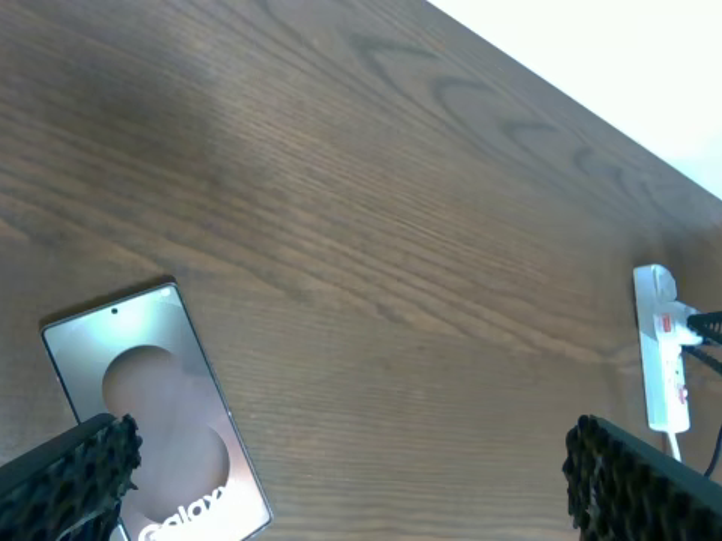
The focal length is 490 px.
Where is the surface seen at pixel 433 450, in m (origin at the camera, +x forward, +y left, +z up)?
(0.398, -0.059, -0.147)

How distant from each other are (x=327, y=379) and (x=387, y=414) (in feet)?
0.197

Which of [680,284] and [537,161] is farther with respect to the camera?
[680,284]

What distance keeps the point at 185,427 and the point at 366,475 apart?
142mm

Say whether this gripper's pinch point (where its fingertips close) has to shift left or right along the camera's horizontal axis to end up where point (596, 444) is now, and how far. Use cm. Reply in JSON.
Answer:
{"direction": "right", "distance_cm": 4.7}

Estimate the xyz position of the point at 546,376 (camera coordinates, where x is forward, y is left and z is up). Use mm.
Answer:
(501, -189, -108)

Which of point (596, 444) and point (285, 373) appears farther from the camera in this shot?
point (285, 373)

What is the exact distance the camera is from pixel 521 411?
1.534 ft

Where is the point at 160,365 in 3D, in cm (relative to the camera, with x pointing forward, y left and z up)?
(28.3, 11.8, -5.6)

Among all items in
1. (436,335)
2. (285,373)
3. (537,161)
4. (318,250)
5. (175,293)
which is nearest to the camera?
(175,293)

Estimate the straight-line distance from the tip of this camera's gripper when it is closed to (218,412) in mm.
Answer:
224

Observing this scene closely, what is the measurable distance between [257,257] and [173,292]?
0.068 metres

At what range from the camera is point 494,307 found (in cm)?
47.6

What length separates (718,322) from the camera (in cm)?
52.6

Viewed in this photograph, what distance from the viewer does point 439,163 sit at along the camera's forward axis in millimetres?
474

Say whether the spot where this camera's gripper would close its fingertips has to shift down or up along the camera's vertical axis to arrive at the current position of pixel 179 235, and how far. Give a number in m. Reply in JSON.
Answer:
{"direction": "up", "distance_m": 0.057}

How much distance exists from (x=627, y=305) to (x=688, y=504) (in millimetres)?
627

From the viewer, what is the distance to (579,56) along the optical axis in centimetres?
58.7

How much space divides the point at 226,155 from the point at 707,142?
28.90 inches

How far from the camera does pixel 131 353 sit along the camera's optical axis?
0.904ft

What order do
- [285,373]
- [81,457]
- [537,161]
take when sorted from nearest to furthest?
[81,457] < [285,373] < [537,161]

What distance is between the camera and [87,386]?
0.261 meters

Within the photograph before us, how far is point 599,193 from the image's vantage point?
64.3cm

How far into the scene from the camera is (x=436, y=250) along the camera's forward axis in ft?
1.471

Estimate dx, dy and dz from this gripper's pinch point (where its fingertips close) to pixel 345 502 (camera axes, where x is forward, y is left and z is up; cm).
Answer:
(24.8, 0.9, -13.0)

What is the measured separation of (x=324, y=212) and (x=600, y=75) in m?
0.449

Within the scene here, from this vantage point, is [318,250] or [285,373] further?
[318,250]
